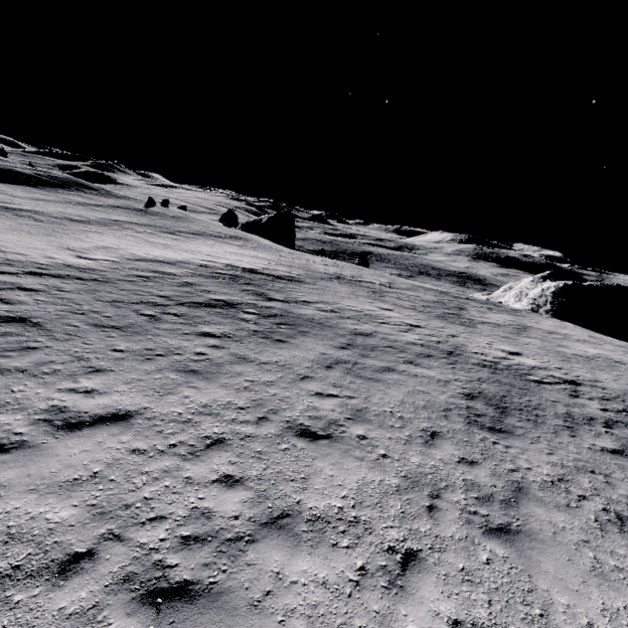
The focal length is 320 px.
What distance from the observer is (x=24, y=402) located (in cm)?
671

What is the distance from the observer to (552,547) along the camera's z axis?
6038 millimetres

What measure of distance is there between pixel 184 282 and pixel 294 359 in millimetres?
9669

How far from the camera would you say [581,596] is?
17.1 ft

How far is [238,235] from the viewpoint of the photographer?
47080 millimetres

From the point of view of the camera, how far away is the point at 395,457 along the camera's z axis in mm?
7571

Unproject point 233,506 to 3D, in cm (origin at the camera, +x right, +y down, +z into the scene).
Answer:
(-138, 328, 543)

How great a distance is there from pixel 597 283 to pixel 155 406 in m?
49.0

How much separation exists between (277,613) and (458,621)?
2.55 meters

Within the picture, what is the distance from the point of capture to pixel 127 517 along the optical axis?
487 centimetres

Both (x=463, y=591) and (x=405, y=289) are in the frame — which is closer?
(x=463, y=591)

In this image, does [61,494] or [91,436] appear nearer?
[61,494]

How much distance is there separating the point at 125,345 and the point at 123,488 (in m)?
5.65

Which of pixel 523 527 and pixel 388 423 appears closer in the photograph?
pixel 523 527

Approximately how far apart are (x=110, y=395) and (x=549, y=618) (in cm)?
913

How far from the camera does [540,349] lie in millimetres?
20027

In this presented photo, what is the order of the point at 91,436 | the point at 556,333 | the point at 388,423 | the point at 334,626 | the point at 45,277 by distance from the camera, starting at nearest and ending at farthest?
the point at 334,626
the point at 91,436
the point at 388,423
the point at 45,277
the point at 556,333

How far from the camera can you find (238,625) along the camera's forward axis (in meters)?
3.91

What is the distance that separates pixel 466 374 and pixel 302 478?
1004 cm

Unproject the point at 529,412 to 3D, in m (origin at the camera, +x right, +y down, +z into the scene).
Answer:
(7.69, 3.53, 11.41)

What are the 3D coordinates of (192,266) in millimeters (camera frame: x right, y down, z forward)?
(-8361, -3245, 21798)

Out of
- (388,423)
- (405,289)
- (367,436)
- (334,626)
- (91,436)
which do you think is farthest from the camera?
(405,289)

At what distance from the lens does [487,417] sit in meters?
10.4
